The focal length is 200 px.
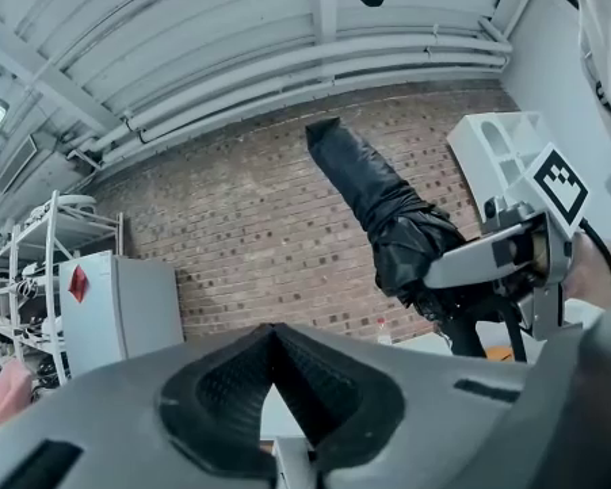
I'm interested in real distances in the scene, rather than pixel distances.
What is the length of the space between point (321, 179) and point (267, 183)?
37.1 centimetres

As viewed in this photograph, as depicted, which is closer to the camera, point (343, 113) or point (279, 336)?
point (279, 336)

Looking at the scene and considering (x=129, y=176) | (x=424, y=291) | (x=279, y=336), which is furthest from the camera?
(x=129, y=176)

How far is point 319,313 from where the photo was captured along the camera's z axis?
1.243 m

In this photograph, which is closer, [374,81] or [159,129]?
[159,129]

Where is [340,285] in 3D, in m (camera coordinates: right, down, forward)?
(0.216, 0.247, 1.259)

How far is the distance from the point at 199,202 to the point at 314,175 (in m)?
0.857

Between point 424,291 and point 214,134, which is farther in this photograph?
point 214,134

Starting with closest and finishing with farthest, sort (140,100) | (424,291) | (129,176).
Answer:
1. (424,291)
2. (140,100)
3. (129,176)

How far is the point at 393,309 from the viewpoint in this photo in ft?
4.041

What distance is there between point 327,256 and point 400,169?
77.9cm

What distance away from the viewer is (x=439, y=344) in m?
0.943

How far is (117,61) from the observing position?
2.402 feet

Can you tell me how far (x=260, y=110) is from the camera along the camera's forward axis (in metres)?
1.403

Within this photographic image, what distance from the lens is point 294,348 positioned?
9.2cm

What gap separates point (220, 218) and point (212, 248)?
0.217 m

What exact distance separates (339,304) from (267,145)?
3.927ft

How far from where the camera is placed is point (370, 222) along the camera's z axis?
0.653ft

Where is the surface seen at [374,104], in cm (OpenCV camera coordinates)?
(58.1, -106.9, 139.6)

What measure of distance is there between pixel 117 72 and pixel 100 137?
1.948 ft

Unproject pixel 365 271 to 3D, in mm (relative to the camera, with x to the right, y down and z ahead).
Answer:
(366, 167, 1266)

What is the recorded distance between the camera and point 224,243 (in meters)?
1.307

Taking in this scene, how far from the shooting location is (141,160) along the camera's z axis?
4.682 ft
